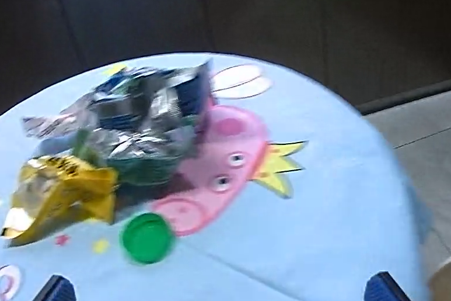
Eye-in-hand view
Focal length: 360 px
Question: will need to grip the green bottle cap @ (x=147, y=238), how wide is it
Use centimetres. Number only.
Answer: 3.6

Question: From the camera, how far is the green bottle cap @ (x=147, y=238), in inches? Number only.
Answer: 9.9

